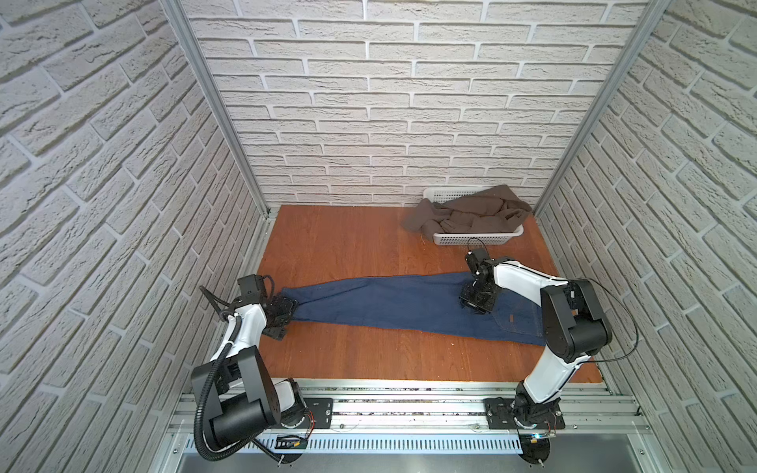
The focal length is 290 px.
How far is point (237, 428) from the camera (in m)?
0.412
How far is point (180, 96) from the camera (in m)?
0.755
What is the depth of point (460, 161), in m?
1.105
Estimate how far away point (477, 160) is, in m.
1.106
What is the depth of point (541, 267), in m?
1.076
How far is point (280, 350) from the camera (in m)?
0.855
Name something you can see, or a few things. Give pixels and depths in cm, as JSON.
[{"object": "brown trousers", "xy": [497, 207], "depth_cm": 115.1}, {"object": "white plastic laundry basket", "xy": [438, 195], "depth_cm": 120.3}]
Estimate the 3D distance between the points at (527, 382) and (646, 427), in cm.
40.8
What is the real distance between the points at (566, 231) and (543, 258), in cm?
13.3
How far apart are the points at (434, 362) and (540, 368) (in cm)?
31.8
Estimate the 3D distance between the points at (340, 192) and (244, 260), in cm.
46.7
